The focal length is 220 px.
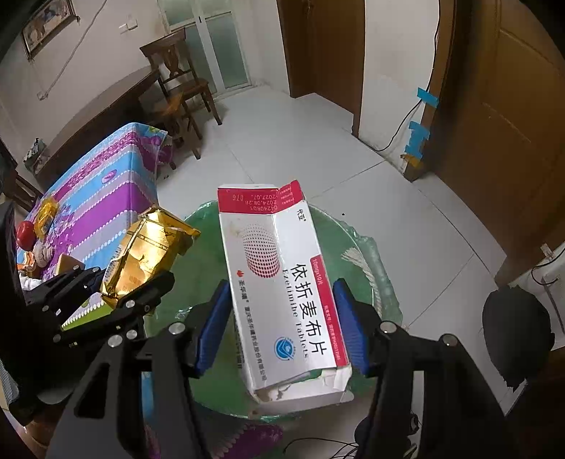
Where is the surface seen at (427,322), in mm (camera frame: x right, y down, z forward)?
(589, 378, 703)

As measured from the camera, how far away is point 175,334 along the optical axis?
0.228 ft

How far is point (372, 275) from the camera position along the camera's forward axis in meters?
0.18

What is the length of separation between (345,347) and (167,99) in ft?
5.97

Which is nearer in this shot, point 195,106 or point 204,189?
point 204,189

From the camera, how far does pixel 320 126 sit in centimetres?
142.2

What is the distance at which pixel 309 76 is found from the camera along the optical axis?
158.2 centimetres

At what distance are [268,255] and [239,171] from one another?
123.7 cm

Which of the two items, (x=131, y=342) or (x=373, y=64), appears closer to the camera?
(x=131, y=342)

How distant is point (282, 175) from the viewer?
47.71 inches

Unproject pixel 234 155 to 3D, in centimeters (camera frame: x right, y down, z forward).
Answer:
(-31.4, -48.6, 137.2)

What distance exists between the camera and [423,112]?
744 millimetres

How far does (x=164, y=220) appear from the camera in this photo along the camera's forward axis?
0.15m

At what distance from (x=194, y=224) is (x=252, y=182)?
3.289ft

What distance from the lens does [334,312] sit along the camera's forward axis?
9.9cm

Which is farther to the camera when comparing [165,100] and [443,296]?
[165,100]

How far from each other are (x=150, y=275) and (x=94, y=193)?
0.34 metres

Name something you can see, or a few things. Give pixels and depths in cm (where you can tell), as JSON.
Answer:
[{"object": "gold wrapper", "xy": [45, 213]}, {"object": "gold pack", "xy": [148, 253], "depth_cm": 14.1}]
